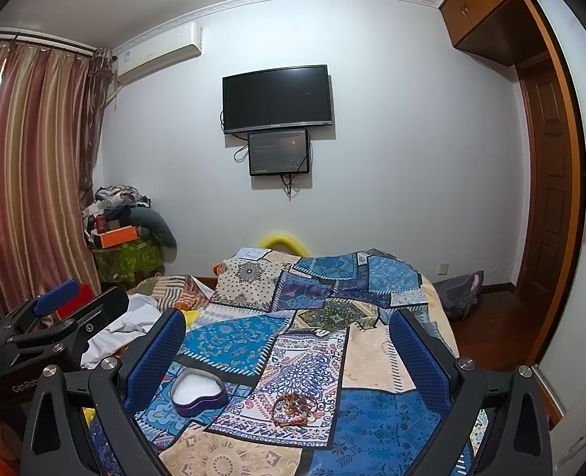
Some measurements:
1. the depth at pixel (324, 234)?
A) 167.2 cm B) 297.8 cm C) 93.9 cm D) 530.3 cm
A
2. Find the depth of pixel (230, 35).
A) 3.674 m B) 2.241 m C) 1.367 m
C
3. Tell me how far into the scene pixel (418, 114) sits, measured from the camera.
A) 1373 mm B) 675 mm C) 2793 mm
A
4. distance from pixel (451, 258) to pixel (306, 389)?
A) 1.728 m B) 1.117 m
A
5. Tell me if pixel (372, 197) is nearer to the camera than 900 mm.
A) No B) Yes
A
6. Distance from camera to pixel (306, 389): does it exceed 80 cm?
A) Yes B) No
B
